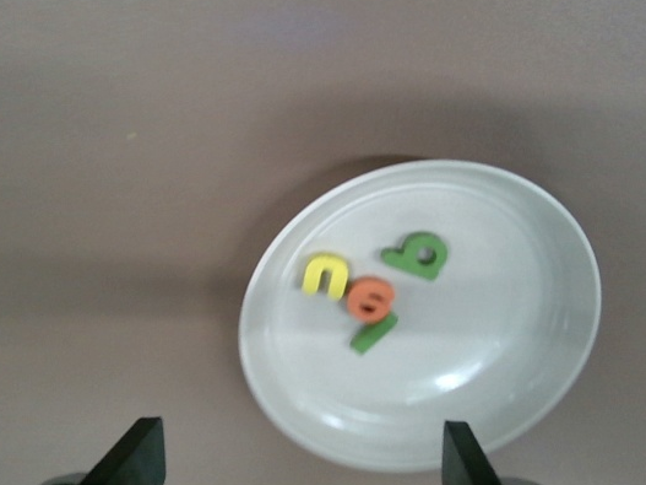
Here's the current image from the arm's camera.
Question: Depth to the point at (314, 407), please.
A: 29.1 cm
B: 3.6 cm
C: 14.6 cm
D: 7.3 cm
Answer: A: 29.1 cm

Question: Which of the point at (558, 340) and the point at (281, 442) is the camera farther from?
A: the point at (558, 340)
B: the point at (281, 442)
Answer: B: the point at (281, 442)

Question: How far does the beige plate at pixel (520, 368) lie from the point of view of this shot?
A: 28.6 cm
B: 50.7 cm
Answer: A: 28.6 cm

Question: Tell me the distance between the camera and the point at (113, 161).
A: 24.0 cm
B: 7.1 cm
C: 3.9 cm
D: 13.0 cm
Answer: A: 24.0 cm

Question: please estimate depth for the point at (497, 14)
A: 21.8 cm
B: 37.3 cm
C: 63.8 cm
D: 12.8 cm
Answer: A: 21.8 cm

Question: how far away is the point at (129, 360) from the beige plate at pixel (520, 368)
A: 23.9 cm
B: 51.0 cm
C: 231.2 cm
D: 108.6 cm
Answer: A: 23.9 cm

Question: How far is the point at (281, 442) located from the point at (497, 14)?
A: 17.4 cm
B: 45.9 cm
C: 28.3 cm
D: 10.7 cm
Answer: C: 28.3 cm

